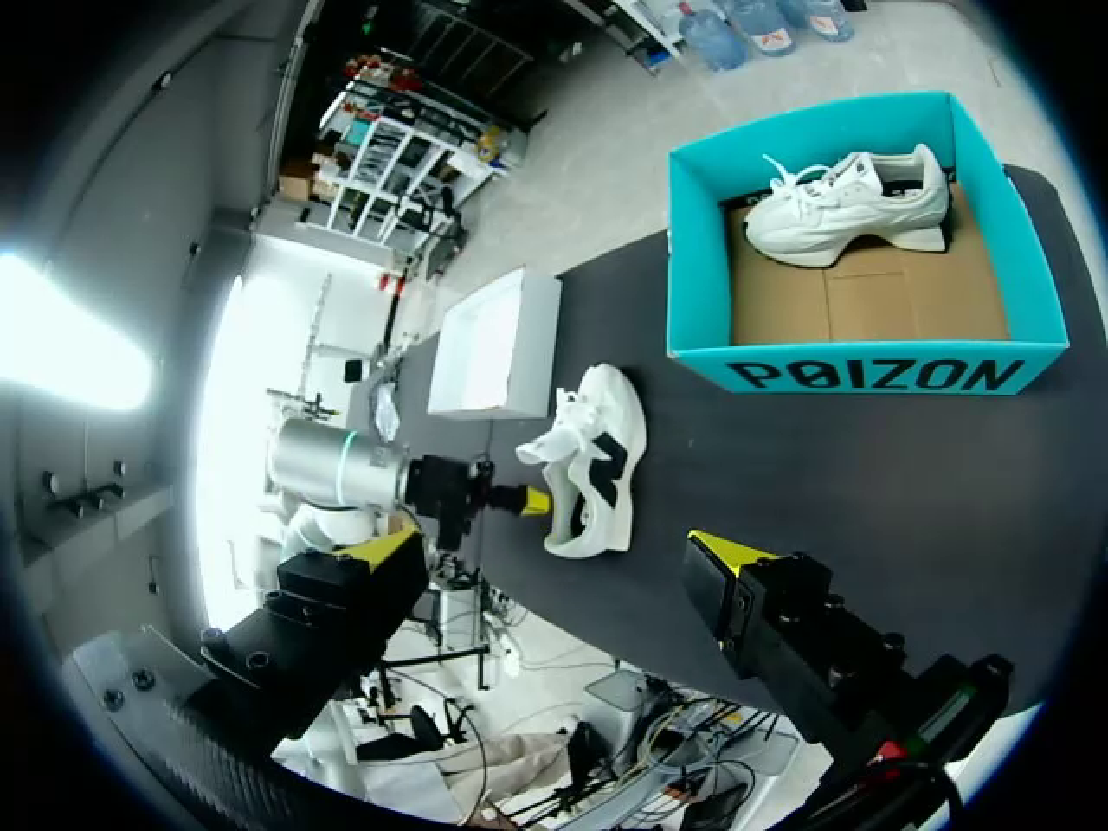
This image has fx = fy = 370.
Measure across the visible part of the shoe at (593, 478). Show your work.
True size ~ 25.2 cm
Edges: (567, 389), (615, 550)
Apparent size = sqrt((615 - 567)**2 + (550 - 389)**2) = 168 px
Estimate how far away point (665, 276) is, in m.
0.543
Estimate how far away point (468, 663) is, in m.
2.135
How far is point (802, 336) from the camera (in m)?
0.364
